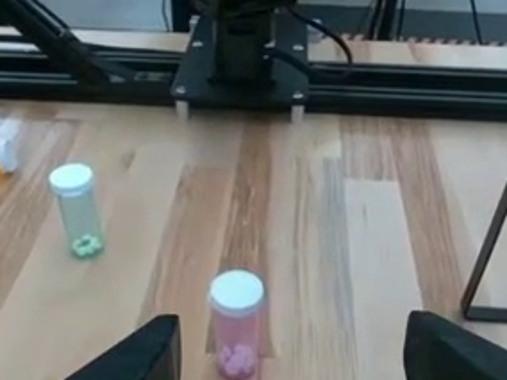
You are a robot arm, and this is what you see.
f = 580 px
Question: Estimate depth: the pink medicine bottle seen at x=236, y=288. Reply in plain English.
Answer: The camera depth at the pink medicine bottle seen at x=236, y=288 is 11.3 inches.

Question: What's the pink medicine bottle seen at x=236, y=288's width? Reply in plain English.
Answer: For the pink medicine bottle seen at x=236, y=288, the width is 0.9 inches.

